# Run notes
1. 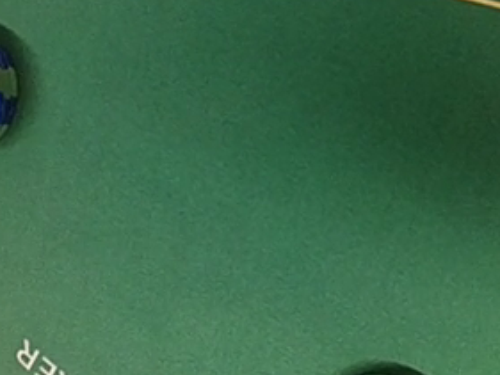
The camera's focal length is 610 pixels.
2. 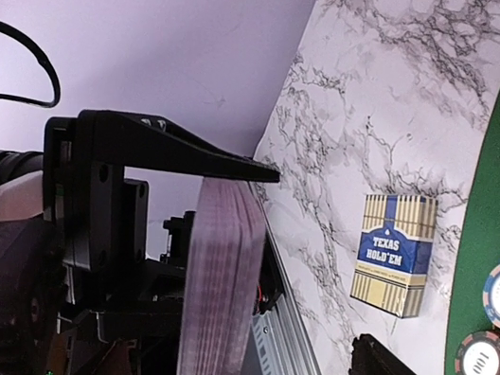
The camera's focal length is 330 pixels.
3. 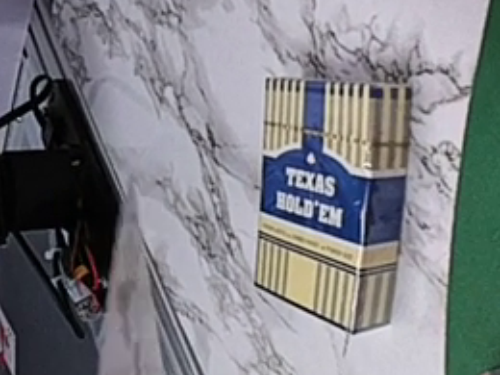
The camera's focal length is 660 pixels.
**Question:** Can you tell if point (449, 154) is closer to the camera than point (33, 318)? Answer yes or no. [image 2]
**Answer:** No.

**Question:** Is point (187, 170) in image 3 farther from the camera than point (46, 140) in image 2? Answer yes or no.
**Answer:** Yes.

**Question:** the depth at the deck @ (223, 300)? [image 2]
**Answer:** Approximately 73 millimetres.

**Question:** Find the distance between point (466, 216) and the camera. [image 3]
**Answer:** Approximately 217 millimetres.

